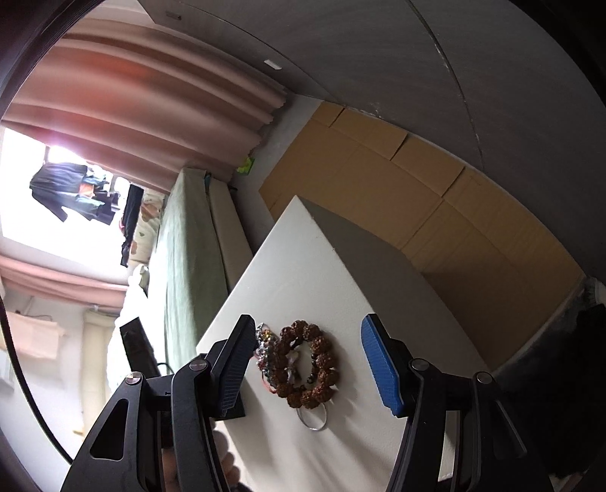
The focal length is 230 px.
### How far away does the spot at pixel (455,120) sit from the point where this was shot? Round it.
Maybe 14 in.

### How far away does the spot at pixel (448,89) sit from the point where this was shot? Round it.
Maybe 11 in.

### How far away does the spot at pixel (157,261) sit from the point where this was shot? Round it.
Maybe 49 in.

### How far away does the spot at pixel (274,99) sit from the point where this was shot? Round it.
Maybe 49 in.

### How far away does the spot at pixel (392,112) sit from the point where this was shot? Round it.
Maybe 24 in.

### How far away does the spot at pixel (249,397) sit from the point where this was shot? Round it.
Maybe 12 in.

